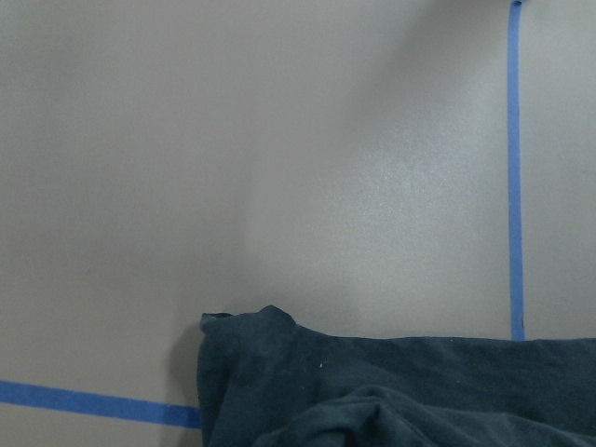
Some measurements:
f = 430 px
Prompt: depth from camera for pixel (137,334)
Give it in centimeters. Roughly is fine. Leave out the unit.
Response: 23

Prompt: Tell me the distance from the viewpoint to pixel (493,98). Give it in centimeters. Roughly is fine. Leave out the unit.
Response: 33

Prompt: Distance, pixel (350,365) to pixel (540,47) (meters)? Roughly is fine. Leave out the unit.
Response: 0.30

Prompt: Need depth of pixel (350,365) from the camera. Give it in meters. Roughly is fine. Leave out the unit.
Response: 0.24

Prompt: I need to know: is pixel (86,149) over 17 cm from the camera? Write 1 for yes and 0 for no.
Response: 1

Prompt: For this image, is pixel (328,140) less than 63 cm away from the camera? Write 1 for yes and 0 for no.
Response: 1

